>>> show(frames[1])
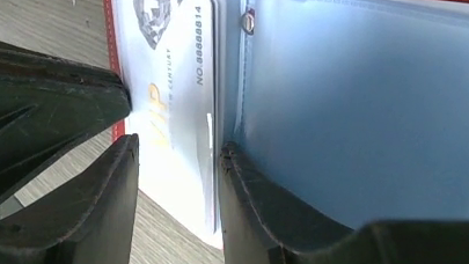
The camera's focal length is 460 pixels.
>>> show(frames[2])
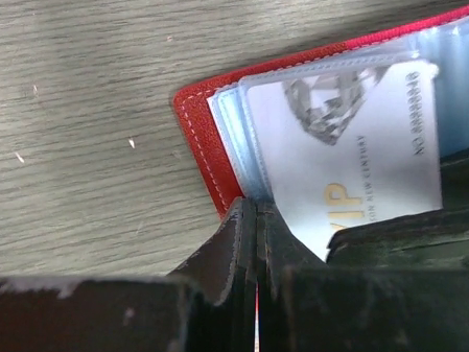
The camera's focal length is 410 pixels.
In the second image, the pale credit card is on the right.
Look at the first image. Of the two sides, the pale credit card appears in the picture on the left.
